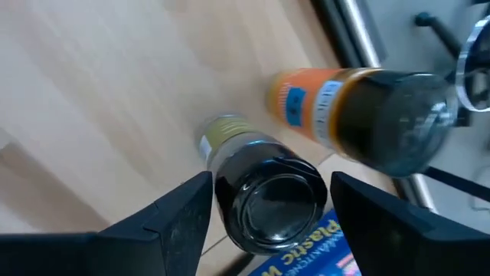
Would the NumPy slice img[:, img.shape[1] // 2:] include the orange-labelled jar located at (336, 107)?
Yes.
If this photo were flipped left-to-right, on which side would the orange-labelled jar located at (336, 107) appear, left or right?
Left.
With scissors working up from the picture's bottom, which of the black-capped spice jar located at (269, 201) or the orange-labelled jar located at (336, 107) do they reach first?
The black-capped spice jar.
